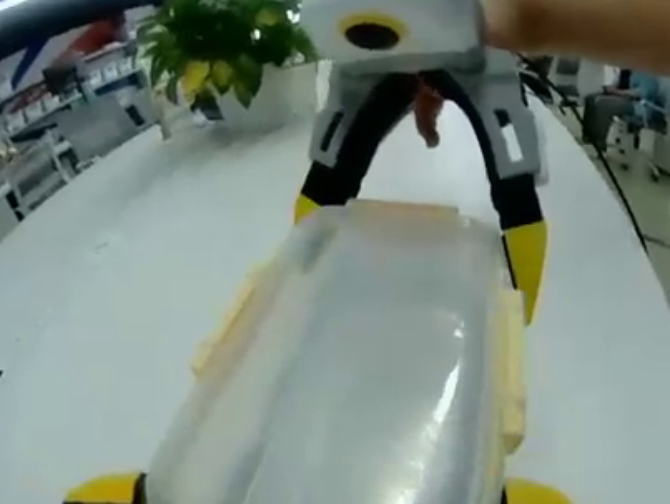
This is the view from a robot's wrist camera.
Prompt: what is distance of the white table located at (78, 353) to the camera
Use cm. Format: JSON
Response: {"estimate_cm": 23.3}

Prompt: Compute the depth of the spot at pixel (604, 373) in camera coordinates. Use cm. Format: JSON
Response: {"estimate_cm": 15.9}

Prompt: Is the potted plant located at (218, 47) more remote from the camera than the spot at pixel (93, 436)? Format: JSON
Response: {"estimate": true}

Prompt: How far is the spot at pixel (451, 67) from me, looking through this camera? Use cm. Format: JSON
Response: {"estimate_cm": 14.6}

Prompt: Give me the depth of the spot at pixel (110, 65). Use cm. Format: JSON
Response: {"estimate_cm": 419.9}

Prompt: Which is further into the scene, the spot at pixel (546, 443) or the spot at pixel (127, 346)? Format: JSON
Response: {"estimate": "spot at pixel (127, 346)"}

